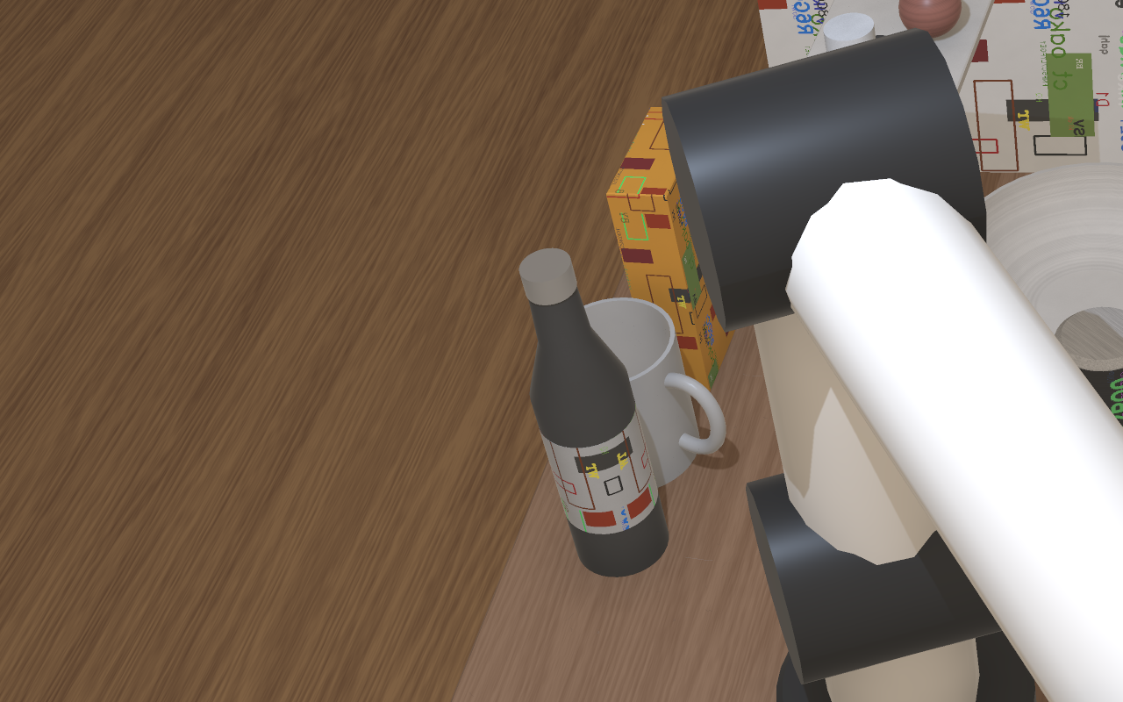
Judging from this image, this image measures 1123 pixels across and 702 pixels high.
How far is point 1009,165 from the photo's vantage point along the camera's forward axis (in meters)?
1.864

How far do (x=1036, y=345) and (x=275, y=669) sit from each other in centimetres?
153.3

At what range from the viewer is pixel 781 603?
983 mm

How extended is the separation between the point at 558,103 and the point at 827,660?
2007 millimetres

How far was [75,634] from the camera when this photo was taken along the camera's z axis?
227.2 centimetres

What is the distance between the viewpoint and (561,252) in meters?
1.096

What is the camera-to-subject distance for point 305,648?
217.7 centimetres

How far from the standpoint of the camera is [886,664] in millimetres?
994

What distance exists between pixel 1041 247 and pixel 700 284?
24.9 cm

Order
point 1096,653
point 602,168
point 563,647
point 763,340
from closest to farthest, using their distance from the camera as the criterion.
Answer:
point 1096,653 → point 763,340 → point 563,647 → point 602,168

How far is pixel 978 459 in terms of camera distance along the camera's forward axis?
73.9cm

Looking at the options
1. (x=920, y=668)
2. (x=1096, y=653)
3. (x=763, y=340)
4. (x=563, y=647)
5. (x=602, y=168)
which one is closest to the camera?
(x=1096, y=653)

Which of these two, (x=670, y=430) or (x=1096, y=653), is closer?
(x=1096, y=653)

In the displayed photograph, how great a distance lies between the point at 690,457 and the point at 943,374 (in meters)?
0.527

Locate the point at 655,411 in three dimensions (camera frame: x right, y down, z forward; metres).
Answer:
(0.060, 0.038, 1.230)

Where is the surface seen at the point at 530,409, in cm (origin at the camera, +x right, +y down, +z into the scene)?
(-3.9, 7.2, 239.8)

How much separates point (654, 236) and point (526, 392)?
46.87 inches

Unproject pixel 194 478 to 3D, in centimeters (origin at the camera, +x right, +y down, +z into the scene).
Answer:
(-46.2, 16.1, 243.5)

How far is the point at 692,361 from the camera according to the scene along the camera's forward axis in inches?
51.59

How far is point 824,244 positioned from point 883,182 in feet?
0.118

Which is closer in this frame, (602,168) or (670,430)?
(670,430)

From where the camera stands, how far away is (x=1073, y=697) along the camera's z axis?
0.707 m
